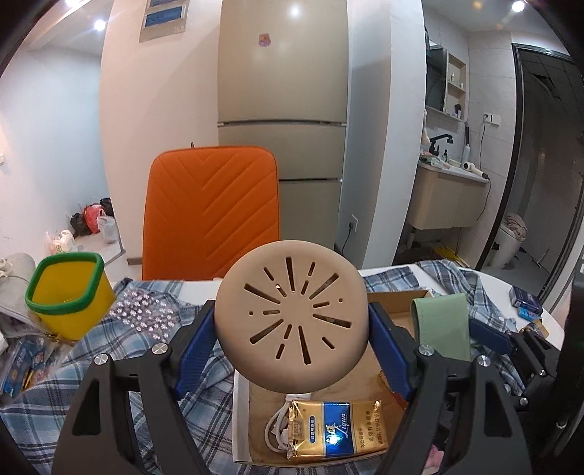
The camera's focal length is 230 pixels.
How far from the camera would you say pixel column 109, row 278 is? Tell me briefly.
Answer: It's 1.330 m away.
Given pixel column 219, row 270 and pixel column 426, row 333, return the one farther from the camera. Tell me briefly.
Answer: That's pixel column 219, row 270.
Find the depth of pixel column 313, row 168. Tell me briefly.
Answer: The camera is 0.894 m from pixel column 313, row 168.
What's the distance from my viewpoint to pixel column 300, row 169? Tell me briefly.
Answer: About 0.886 m.
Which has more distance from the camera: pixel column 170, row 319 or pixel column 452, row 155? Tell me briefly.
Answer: The farther one is pixel column 452, row 155.
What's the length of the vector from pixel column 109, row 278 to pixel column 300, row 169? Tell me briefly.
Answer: 1.644 m or so.
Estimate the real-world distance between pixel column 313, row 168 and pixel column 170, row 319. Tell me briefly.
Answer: I get 0.803 m.
